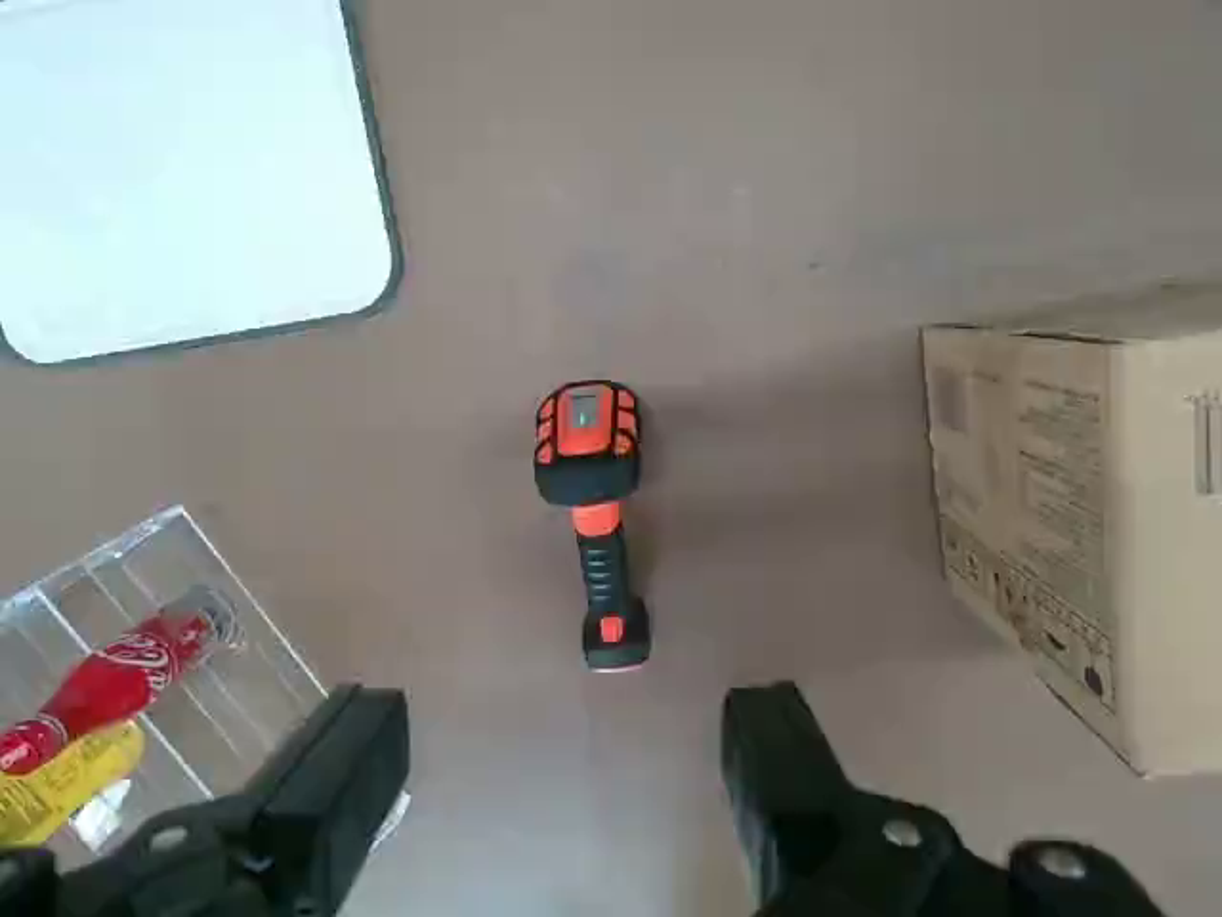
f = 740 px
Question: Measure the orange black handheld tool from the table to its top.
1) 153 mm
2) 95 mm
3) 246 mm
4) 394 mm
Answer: 2

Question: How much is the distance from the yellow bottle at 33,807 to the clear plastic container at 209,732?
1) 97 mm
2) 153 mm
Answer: 2

